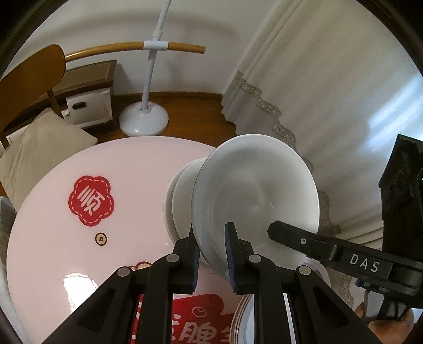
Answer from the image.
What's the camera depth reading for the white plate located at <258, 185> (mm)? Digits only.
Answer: 165
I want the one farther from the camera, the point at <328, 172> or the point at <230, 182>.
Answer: point at <328, 172>
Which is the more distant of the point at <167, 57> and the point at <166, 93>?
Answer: point at <166, 93>
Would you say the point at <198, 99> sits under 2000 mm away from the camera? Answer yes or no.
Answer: yes
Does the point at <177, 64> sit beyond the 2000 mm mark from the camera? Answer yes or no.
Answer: no
